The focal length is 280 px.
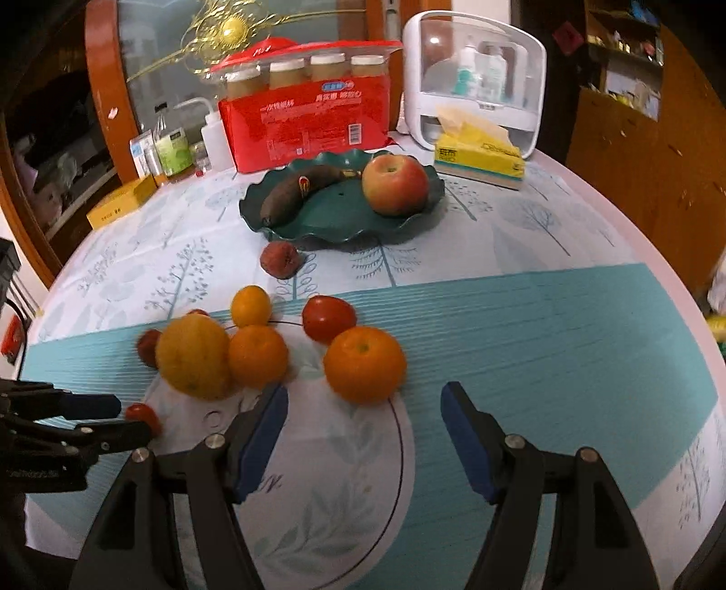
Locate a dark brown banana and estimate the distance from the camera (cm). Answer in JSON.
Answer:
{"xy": [295, 191], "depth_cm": 28.7}

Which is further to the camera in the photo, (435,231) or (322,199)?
(322,199)

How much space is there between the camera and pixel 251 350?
5.99 inches

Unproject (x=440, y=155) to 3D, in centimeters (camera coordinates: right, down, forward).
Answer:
(11.1, -22.8, 34.8)

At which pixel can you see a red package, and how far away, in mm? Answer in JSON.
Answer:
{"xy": [309, 123], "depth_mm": 373}

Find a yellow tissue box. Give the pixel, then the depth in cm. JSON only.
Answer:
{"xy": [481, 157], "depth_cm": 32.4}

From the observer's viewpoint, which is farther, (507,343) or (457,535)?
(507,343)

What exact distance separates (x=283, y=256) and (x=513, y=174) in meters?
0.334

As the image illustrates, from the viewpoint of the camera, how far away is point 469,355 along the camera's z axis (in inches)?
7.05

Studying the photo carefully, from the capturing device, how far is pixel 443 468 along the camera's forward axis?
0.134 metres

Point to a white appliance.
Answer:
(477,77)

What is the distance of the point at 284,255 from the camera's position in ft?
0.722

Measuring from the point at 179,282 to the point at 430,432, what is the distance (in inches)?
10.75

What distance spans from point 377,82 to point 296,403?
1.559 ft

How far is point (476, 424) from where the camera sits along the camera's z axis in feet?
0.262

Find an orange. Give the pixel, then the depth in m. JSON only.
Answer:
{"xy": [365, 366], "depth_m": 0.142}

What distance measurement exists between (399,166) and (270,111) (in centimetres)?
26.4

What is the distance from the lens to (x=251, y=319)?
0.599 feet

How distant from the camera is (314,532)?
0.113m

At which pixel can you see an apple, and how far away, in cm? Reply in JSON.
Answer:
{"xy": [395, 184], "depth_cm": 24.3}

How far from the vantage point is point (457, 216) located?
0.289m

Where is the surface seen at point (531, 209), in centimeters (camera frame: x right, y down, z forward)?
(22.3, -13.7, 30.3)

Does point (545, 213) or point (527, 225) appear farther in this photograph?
point (545, 213)
